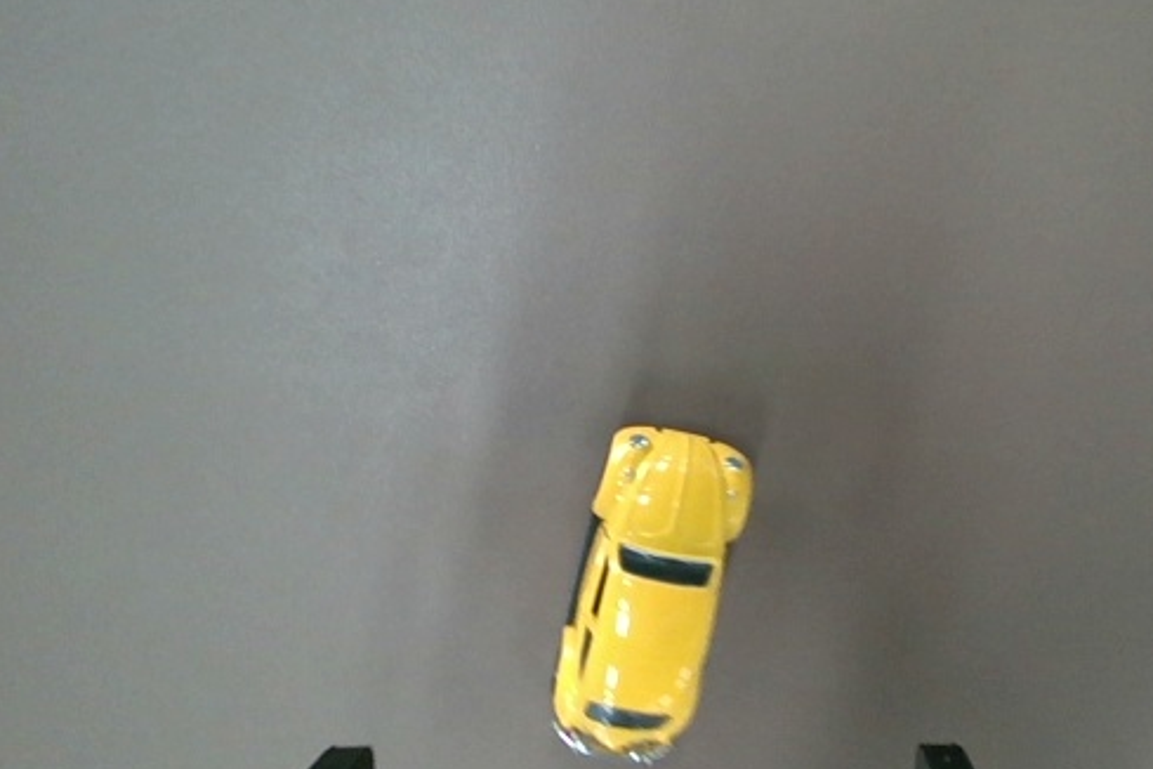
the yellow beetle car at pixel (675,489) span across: 5 cm.
